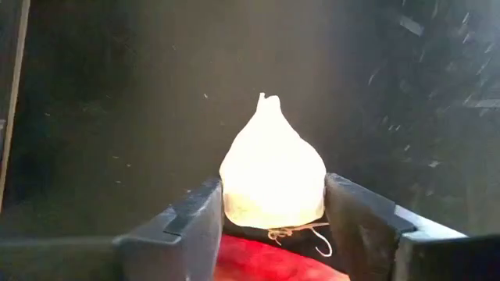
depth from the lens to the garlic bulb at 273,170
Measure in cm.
10.0
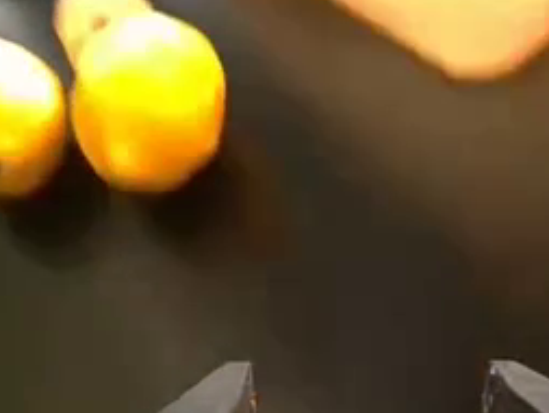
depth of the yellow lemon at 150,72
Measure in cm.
22.6
